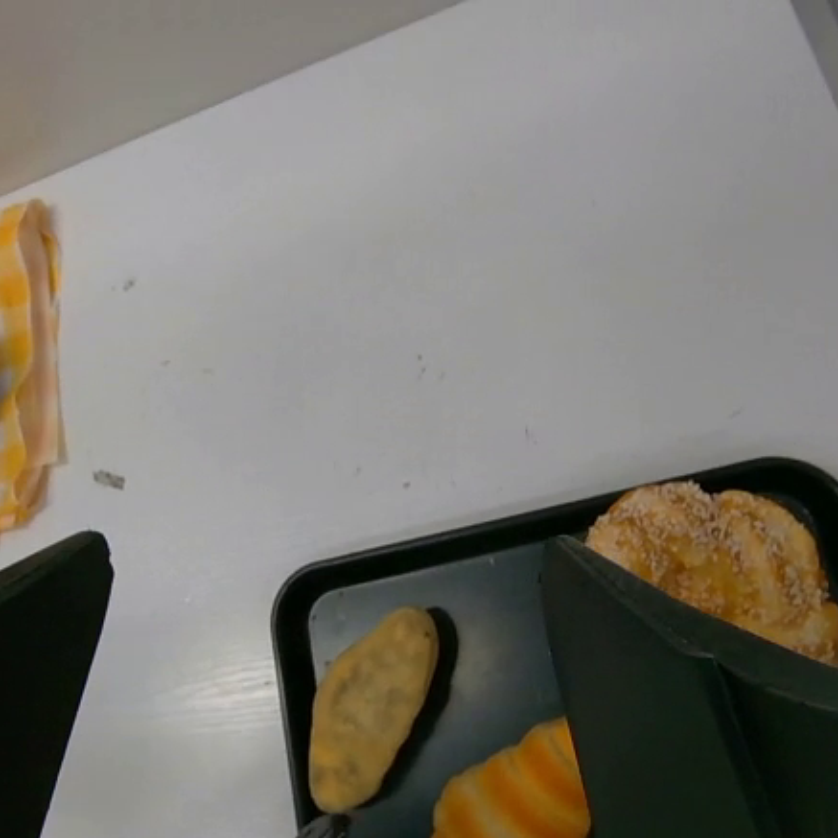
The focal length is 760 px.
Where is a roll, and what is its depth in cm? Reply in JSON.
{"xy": [372, 706], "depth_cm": 43.7}
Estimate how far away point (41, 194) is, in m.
0.70
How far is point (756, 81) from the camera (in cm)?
49.3
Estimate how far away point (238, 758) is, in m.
0.50
